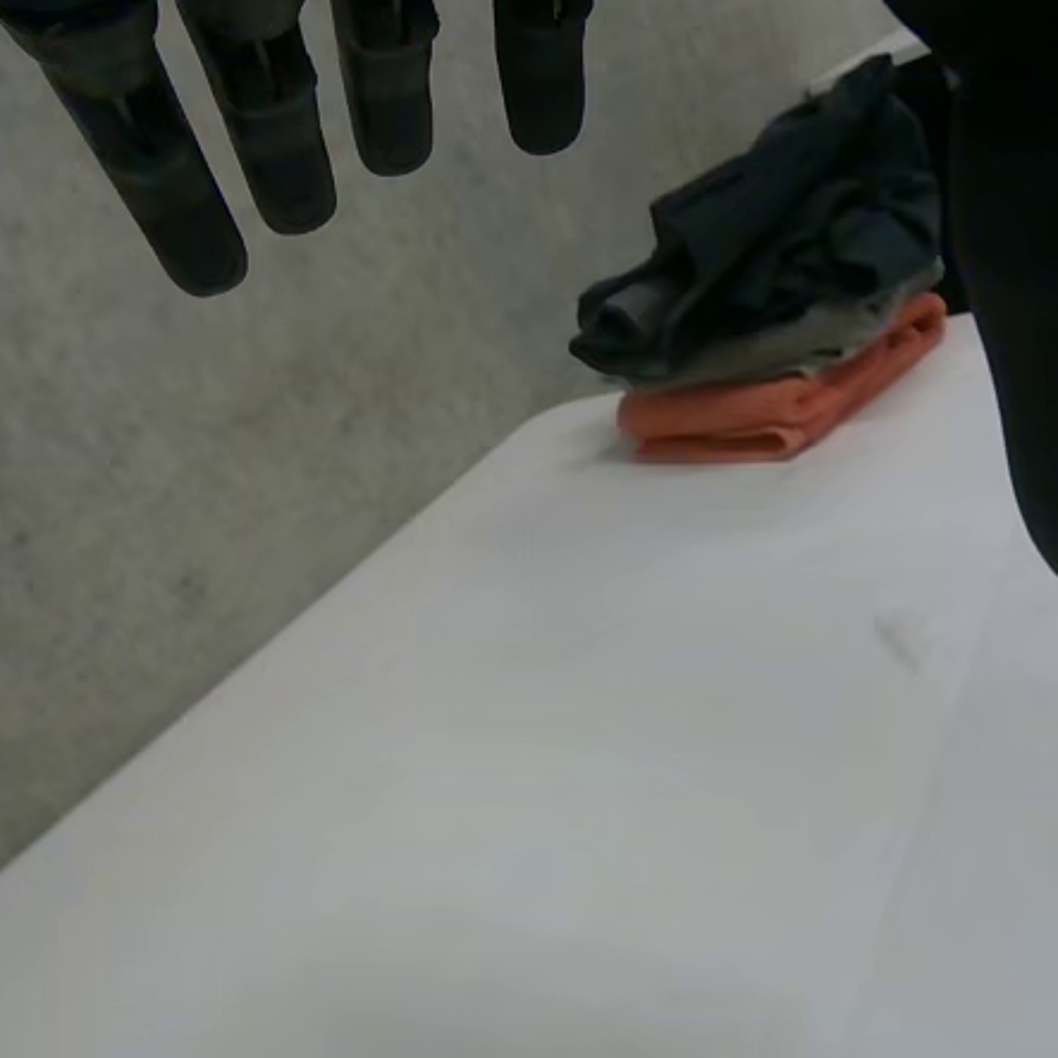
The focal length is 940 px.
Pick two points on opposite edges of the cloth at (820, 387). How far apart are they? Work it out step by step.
Real span ≈ 22.8 cm
Edges: (638, 450), (929, 351)
Span in the image = sqrt((929 - 638)^2 + (450 - 351)^2) = 307 px
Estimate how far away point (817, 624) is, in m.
0.45
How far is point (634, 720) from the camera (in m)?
0.44
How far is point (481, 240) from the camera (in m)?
0.98
